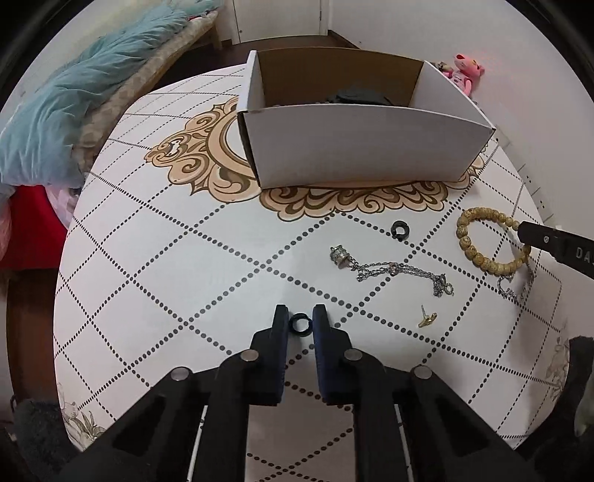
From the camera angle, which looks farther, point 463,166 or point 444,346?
point 463,166

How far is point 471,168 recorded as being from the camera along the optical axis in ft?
0.580

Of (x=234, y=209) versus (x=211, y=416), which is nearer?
(x=211, y=416)

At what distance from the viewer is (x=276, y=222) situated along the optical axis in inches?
6.07

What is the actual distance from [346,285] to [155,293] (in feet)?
0.427

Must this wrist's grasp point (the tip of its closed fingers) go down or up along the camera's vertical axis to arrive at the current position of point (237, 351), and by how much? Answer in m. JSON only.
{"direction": "down", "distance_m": 0.024}

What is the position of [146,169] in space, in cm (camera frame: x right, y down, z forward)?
(-15.3, -8.4, 18.3)

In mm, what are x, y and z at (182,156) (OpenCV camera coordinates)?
(-112, -93, 186)

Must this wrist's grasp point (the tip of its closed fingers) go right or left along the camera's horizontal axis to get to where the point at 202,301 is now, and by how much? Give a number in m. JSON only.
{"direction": "left", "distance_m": 0.061}

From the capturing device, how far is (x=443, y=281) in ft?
0.441

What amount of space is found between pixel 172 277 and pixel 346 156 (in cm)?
14.2

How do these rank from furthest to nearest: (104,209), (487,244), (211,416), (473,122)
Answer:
(104,209), (487,244), (473,122), (211,416)

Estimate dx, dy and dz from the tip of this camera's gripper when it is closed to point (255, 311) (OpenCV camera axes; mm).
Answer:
(-25, 1, 1)

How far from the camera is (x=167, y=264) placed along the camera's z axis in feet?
0.473

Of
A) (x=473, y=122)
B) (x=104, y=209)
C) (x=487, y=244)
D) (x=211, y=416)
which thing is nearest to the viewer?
(x=211, y=416)

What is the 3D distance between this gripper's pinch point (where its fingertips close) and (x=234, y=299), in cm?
3.9

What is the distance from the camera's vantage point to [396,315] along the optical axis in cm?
12.8

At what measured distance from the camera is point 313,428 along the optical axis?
4.08 inches

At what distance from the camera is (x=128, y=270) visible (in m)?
0.143

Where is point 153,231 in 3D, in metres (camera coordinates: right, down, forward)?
(-0.116, -0.017, 0.155)

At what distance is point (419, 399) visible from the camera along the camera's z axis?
0.177 feet

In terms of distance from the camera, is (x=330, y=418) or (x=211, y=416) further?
(x=330, y=418)

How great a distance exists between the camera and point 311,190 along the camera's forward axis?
16.4 cm

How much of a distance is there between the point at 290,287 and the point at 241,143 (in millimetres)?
140

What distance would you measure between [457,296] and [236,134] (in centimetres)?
23.4

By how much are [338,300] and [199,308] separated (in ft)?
0.286

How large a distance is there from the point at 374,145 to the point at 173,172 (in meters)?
0.170
